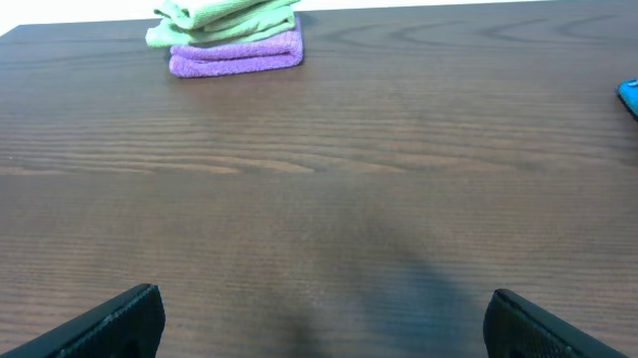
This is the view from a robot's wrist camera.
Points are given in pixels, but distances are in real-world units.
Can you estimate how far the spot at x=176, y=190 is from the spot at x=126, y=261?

7 centimetres

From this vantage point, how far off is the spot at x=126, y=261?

24 centimetres

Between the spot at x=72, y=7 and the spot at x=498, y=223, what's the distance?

69 centimetres

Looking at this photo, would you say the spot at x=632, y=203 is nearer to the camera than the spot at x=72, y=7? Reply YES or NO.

YES

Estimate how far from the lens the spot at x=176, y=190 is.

28 centimetres

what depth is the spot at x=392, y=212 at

25 centimetres

